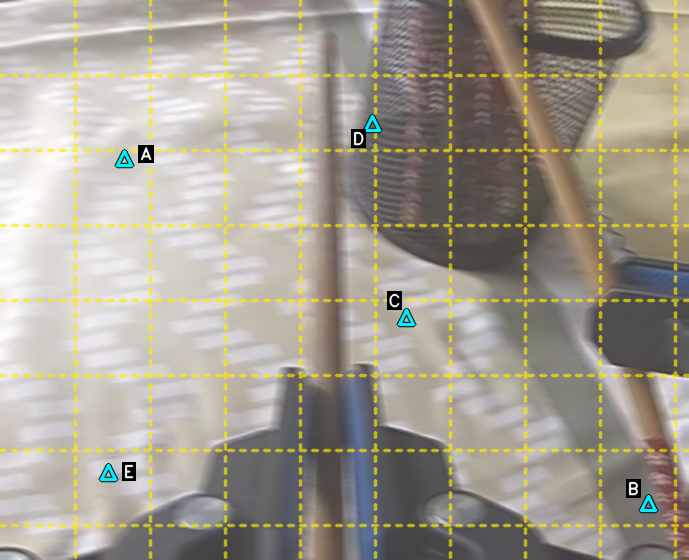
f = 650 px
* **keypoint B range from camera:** 7.2 in
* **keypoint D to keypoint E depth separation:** 1.9 in
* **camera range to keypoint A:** 9.4 in
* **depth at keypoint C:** 8.5 in
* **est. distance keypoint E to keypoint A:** 4.9 in
